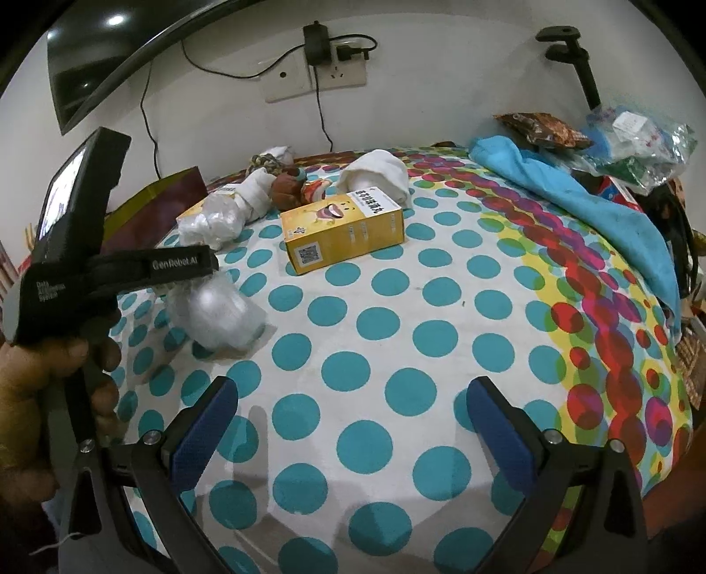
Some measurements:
1. What is the true 3D distance from pixel column 371, row 89 to the blue cloth at column 574, row 194?
33.3 centimetres
2. How long would a straight line from pixel column 574, row 299 to pixel column 167, row 337 be?
29.6 centimetres
3. What is the distance between pixel column 450, row 399 and pixel column 326, row 218, measured point to point?
14.3 centimetres
4. closer one? pixel column 574, row 299 / pixel column 167, row 337
Pixel column 574, row 299
5. What's the distance between pixel column 217, row 410 and pixel column 523, row 334?
15.6 centimetres
6. How much farther from the camera is pixel column 371, row 89 than pixel column 450, row 399?
22.1 centimetres
7. what depth is pixel column 523, row 334 at
13.2 centimetres
8. Is pixel column 326, row 218 nearer the camera than pixel column 217, row 410, or is it the reverse?
Pixel column 217, row 410
